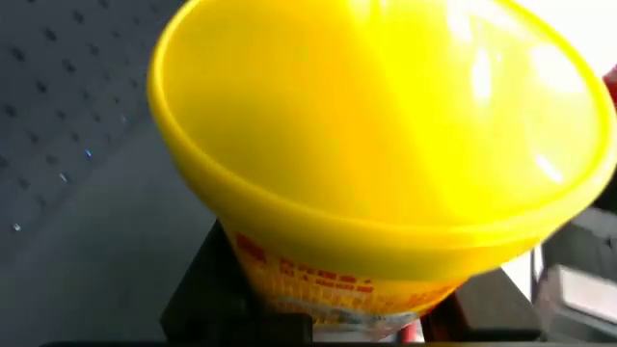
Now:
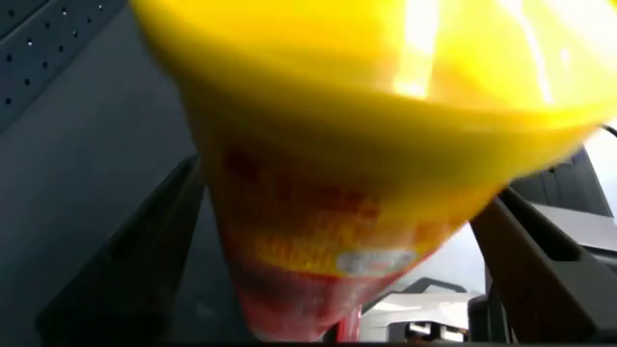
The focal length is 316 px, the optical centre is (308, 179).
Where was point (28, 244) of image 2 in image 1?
[127, 245]
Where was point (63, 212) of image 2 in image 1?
[156, 220]
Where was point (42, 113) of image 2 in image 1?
[143, 124]
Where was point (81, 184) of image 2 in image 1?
[173, 196]
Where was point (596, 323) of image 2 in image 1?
on the gripper
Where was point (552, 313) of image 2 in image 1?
on the gripper
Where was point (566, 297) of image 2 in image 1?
on the gripper
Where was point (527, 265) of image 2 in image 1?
on the gripper
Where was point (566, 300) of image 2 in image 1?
on the gripper
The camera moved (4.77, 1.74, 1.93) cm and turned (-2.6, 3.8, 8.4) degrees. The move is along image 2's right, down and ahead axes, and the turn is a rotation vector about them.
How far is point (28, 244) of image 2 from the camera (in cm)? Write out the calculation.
Match in image 1: (127, 245)
Lens distortion: small
With the camera's turn undone = (127, 245) rotated by (2.6, -3.8, -8.4) degrees = (111, 261)
Disparity in x = 111 − 28 = 83 px
Pixels from centre = 111 − 308 = -197 px
Depth = (focal length × move right − pixels from centre × move ahead) / disparity = (316 × 4.77 − (-197) × 1.93) / 83 = (1507.32 − (-380.21)) / 83 = 1887.53 / 83 = 22.7 cm
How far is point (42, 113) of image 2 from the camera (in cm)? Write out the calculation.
Match in image 1: (143, 124)
Lens distortion: small
With the camera's turn undone = (143, 124) rotated by (2.6, -3.8, -8.4) degrees = (106, 134)
Disparity in x = 106 − 42 = 64 px
Pixels from centre = 106 − 308 = -202 px
Depth = (focal length × move right − pixels from centre × move ahead) / disparity = (316 × 4.77 − (-202) × 1.93) / 64 = (1507.32 − (-389.86)) / 64 = 1897.18 / 64 = 29.6 cm
